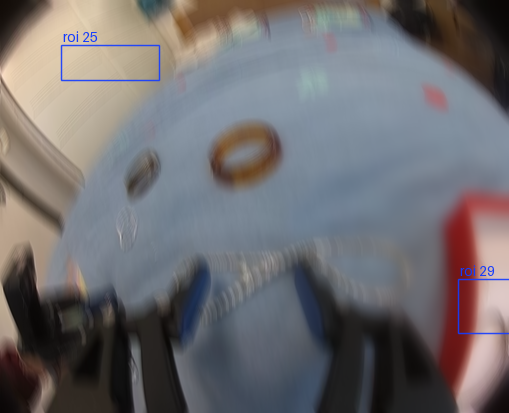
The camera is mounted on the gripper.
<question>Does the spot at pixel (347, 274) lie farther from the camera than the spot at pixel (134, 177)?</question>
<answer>No</answer>
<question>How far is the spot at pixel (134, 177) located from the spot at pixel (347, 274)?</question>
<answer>32.2 centimetres</answer>
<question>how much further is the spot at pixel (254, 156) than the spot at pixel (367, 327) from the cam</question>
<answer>12.4 centimetres</answer>
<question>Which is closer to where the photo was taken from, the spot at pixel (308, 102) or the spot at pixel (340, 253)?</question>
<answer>The spot at pixel (340, 253)</answer>
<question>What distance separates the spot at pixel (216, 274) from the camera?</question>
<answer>13.7 centimetres</answer>
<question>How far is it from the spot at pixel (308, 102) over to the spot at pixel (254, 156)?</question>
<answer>11.2 centimetres</answer>
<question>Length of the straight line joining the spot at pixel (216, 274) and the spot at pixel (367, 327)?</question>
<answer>10.6 centimetres</answer>
